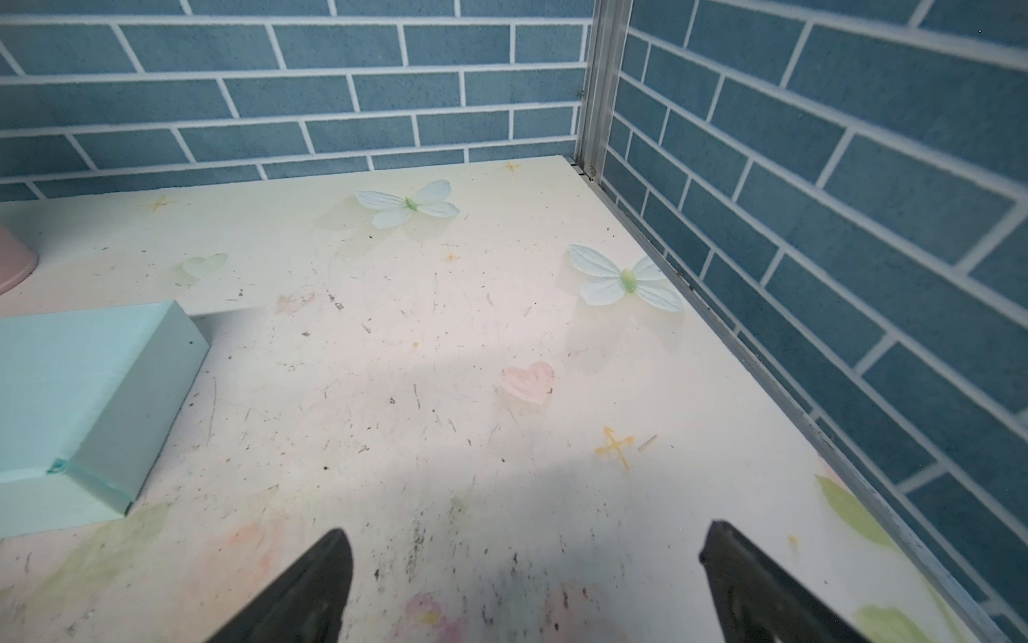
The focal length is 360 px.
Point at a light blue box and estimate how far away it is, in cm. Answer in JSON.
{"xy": [98, 373], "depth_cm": 18.2}
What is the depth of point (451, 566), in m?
0.172
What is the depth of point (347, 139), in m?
0.446
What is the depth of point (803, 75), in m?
0.250
